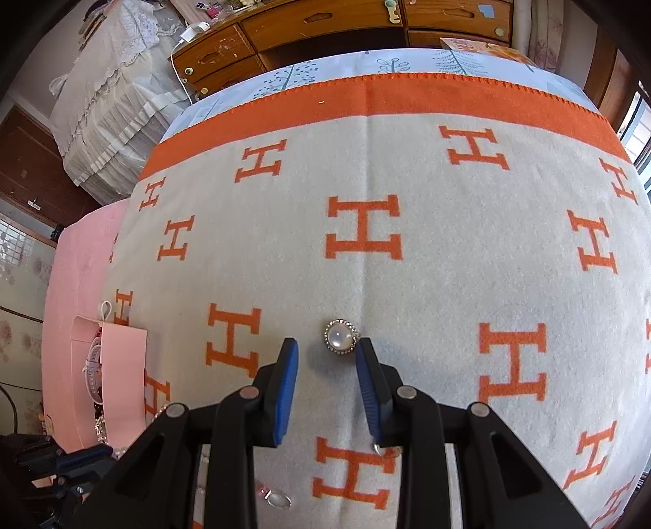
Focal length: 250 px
What distance separates the point at (x=355, y=345) from the camera, in meters? Leave out the unit.
0.128
Is the gap between the camera and the point at (x=381, y=422) smaller than 0.1 m? Reply YES or NO.
YES
Check whether the distance from the camera to the point at (x=370, y=105) is below 0.08 m. Reply YES or NO.
NO
is the point at (x=419, y=116) further away than 0.3 m from cam
Reply YES or NO.
NO
